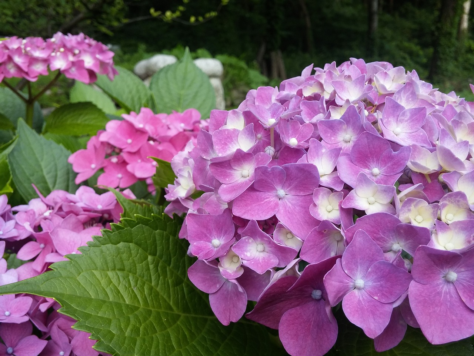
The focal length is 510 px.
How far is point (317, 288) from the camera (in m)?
0.250
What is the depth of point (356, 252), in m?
0.237
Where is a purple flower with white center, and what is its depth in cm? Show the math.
Position in the image: (366, 284)
Endpoints: (355, 233), (376, 335)
Size in the image = sqrt((376 - 355)^2 + (335 - 233)^2) = 104 px
Actual size: about 4.8 cm
Distance = focal length * actual size / size in the image = 510 * 4.8 / 104 = 23.5 cm
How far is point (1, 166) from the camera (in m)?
0.370
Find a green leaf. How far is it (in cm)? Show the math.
Position in the image: (39, 164)
Endpoints: (16, 132), (70, 191)
Size in the image = sqrt((70 - 16)^2 + (191 - 132)^2) = 80 px
Actual size: about 6.4 cm
Distance = focal length * actual size / size in the image = 510 * 6.4 / 80 = 40.8 cm
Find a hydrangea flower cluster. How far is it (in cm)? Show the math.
Position in the image: (135, 147)
Endpoints: (76, 172), (205, 121)
Size in the image = sqrt((205 - 76)^2 + (172 - 121)^2) = 139 px
Actual size: about 10.9 cm
Distance = focal length * actual size / size in the image = 510 * 10.9 / 139 = 40.0 cm
